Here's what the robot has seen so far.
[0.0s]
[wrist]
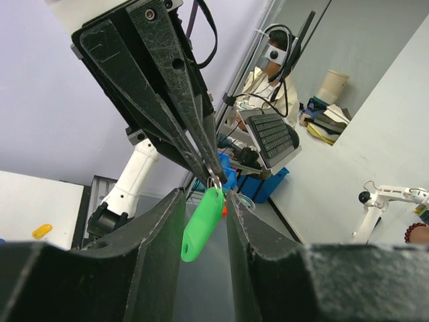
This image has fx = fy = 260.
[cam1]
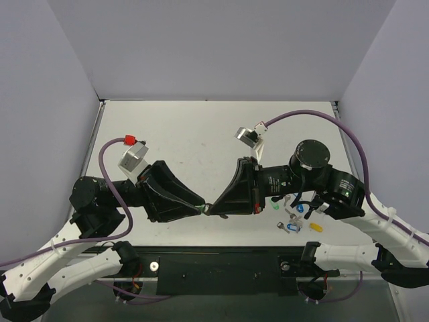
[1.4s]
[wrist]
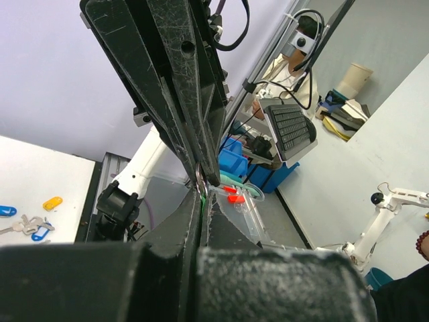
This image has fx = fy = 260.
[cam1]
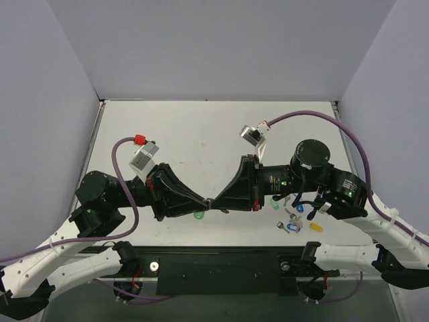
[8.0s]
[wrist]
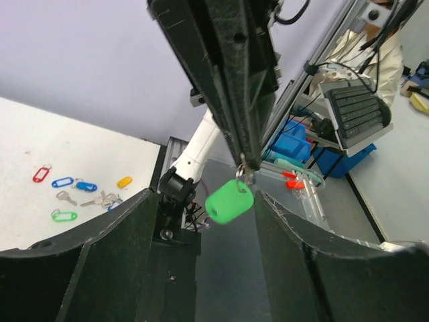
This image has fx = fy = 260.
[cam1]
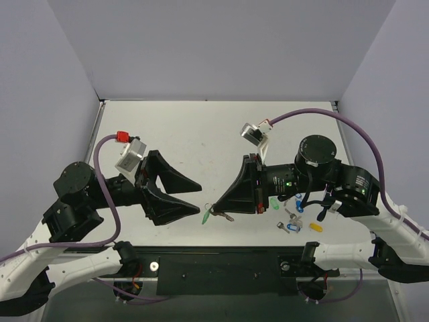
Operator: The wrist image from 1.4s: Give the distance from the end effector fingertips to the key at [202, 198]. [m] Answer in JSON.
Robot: {"value_m": 0.023}
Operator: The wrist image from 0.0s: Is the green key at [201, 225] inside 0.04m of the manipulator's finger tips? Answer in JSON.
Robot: {"value": true}
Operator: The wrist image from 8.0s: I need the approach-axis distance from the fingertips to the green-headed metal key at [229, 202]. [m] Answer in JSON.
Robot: {"value_m": 0.009}
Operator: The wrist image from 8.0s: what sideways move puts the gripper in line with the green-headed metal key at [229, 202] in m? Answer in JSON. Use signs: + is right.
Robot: {"right_m": 0.016}
